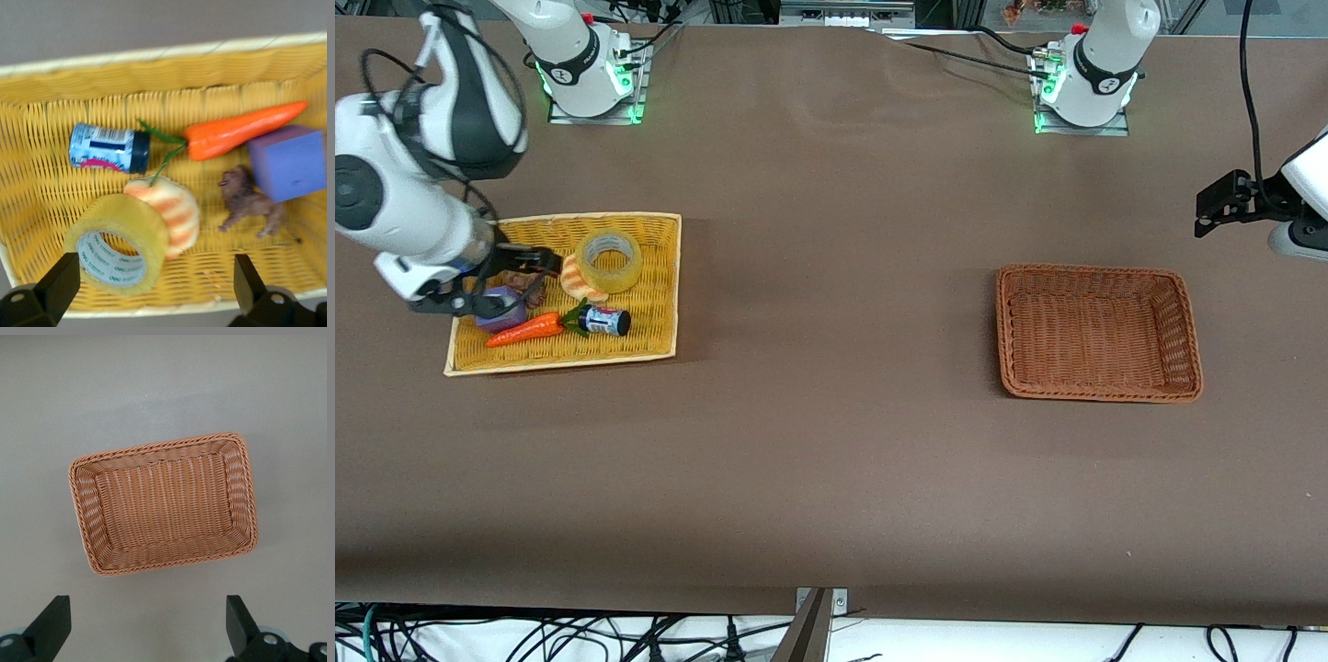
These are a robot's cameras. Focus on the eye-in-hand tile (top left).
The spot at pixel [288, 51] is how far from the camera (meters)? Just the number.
0.221
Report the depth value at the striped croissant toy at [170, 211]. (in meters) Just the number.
0.296
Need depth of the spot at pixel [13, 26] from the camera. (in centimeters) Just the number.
27.9
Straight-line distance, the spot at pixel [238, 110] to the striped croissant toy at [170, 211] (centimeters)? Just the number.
13.9
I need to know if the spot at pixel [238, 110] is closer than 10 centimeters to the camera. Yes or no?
no
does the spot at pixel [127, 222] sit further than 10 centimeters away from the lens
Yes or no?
yes
